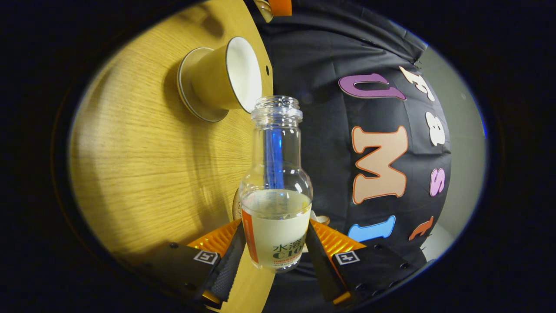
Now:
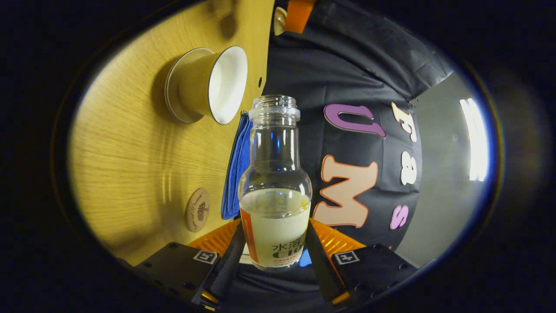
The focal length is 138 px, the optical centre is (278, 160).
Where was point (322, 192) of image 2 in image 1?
[358, 164]
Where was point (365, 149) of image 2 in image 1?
[389, 114]
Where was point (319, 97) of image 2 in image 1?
[329, 72]
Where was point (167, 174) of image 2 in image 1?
[207, 178]
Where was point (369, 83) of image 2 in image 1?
[371, 52]
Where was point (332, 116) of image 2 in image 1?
[349, 88]
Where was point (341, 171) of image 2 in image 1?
[372, 140]
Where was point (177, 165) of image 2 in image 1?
[215, 166]
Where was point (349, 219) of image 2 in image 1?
[389, 188]
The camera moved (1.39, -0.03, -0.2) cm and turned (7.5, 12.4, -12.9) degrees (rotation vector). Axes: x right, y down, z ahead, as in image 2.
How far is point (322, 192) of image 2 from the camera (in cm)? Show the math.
In image 1: (358, 164)
Lens distortion: too large to triangulate
Depth by eye ≈ 56.9 cm
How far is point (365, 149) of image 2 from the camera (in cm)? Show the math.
In image 1: (389, 114)
Lens distortion: too large to triangulate
Depth by eye ≈ 62.5 cm
